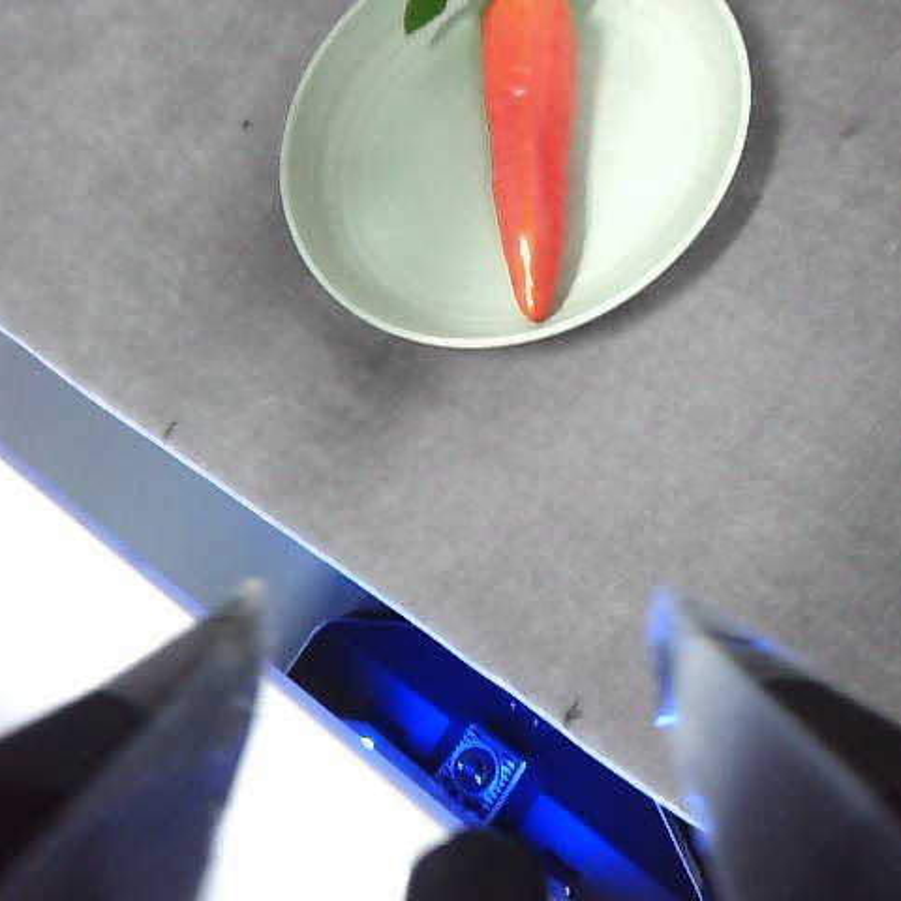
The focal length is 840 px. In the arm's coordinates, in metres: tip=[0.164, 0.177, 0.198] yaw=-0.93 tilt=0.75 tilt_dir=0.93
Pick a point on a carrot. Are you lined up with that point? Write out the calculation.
Carrot: pixel (526, 32)
Where the gripper would land if it went straight down: (591, 691)
Error right in the picture ~ -0.012 m
Error up in the picture ~ 0.257 m
Picture right, in the arm's axes = (cos(yaw), sin(yaw)) = (cos(-0.93), sin(-0.93)) = (0.598, -0.802)
Picture up, in the arm's axes = (-sin(yaw), cos(yaw)) = (0.802, 0.598)
Move = error right * picture right + error up * picture up = -0.012 * (0.598, -0.802) + 0.257 * (0.802, 0.598) = (0.199, 0.163) m
New position = tip + move = (0.164, 0.177) + (0.199, 0.163) = (0.363, 0.340) m
Distance to move = sqrt(0.199**2 + 0.163**2) = 0.257 m
Lined up (within 0.02 m)? 0.257 >= 0.02, so no
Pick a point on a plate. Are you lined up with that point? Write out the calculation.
Plate: pixel (387, 205)
Where the gripper would land if it went straight down: (591, 691)
Error right in the picture ~ -0.084 m
Error up in the picture ~ 0.214 m
Picture right, in the arm's axes = (cos(yaw), sin(yaw)) = (cos(-0.93), sin(-0.93)) = (0.598, -0.802)
Picture up, in the arm's axes = (-sin(yaw), cos(yaw)) = (0.802, 0.598)
Move = error right * picture right + error up * picture up = -0.084 * (0.598, -0.802) + 0.214 * (0.802, 0.598) = (0.121, 0.195) m
New position = tip + move = (0.164, 0.177) + (0.121, 0.195) = (0.285, 0.372) m
Distance to move = sqrt(0.121**2 + 0.195**2) = 0.229 m
Lined up (within 0.02 m)? 0.229 >= 0.02, so no
